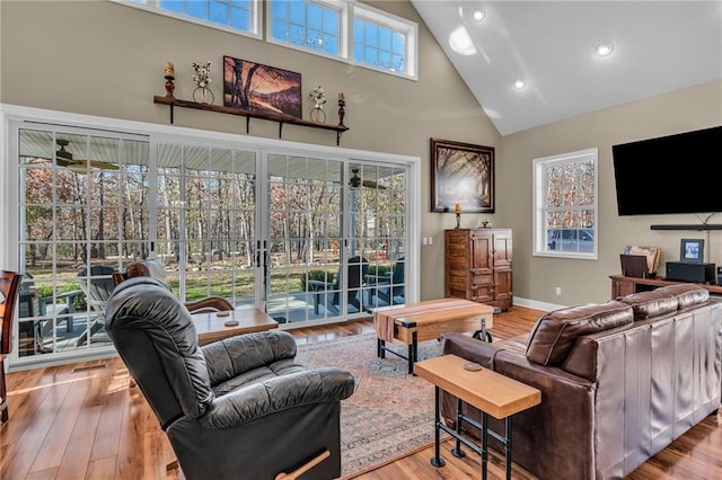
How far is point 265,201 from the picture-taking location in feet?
14.6

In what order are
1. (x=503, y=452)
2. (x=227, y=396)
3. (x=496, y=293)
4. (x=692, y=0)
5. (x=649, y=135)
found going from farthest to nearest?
(x=496, y=293) > (x=649, y=135) > (x=692, y=0) > (x=503, y=452) > (x=227, y=396)

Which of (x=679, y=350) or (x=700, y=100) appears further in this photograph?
(x=700, y=100)

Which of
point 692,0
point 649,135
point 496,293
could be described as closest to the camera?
point 692,0

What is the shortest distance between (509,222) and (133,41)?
5.71m

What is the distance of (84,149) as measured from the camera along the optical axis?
3592mm

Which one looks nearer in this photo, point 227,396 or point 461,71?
point 227,396

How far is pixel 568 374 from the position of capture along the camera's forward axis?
1.69m

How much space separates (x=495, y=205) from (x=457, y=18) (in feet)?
9.59

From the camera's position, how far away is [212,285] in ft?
13.8

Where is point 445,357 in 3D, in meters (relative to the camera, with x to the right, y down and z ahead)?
(0.47, 0.67, 2.08)

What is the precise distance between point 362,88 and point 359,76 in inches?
6.6

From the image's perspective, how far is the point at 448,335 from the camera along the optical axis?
2.31m

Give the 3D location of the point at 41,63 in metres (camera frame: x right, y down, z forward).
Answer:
(-2.90, -1.60, 3.34)

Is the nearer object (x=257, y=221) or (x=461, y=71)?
(x=257, y=221)

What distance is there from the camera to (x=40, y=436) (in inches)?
90.4

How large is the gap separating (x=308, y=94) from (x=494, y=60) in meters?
2.76

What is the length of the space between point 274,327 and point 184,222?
6.67ft

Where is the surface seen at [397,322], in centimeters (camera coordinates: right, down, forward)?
(32, 72, 320)

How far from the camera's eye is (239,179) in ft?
14.2

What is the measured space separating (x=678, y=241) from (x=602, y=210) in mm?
938

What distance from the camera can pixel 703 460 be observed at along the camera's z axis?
2.02 metres

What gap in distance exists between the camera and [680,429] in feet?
7.12
